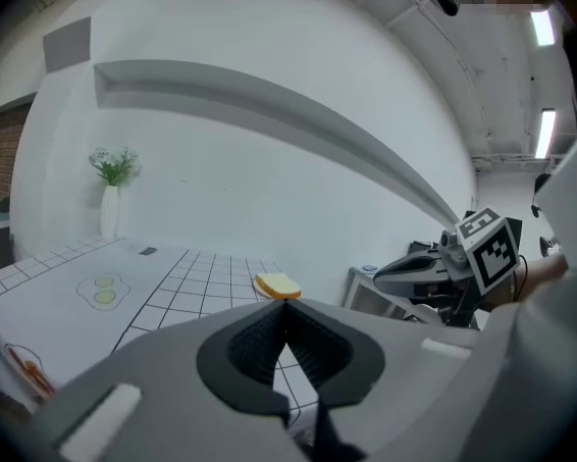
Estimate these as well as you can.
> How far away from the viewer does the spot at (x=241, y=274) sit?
It's roughly 504 mm from the lens.
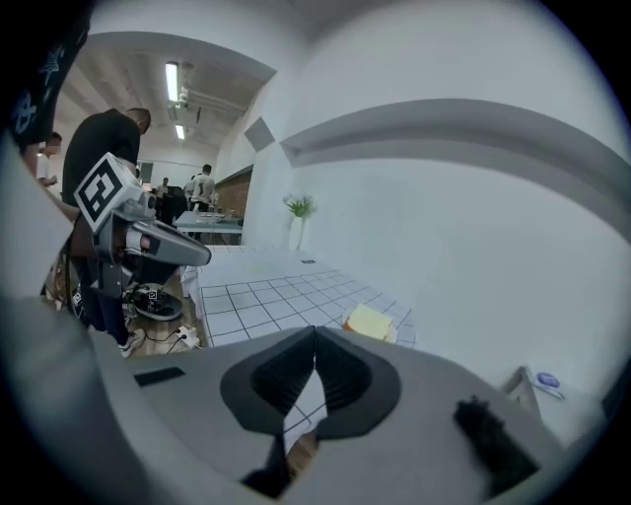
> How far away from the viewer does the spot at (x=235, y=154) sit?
It's roughly 2123 mm from the lens.
